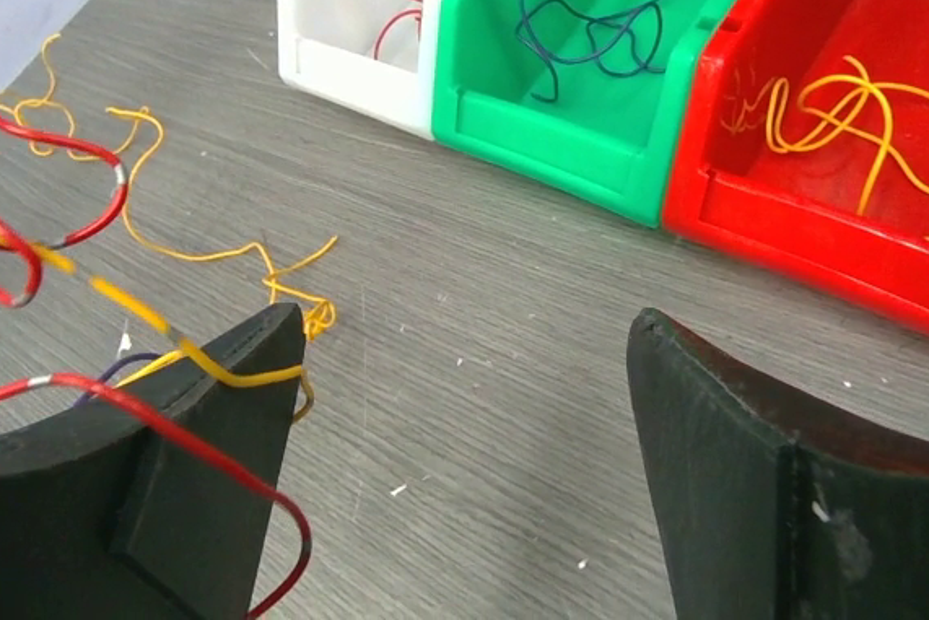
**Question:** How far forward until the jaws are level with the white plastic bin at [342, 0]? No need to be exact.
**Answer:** 0.28 m

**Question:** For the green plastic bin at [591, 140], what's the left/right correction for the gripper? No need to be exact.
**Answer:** 0.05 m right

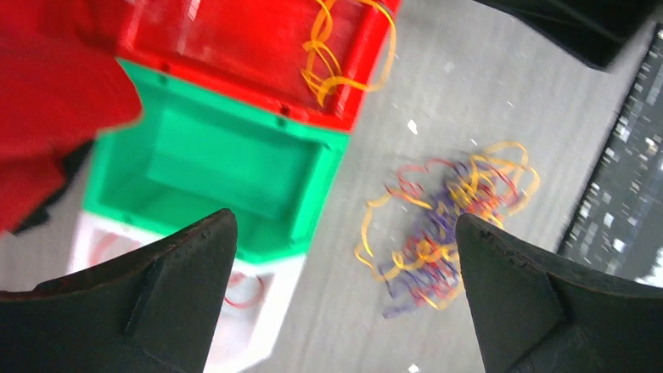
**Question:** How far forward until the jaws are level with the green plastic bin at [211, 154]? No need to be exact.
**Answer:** 0.15 m

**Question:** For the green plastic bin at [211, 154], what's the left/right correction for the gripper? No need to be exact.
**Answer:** 0.13 m left

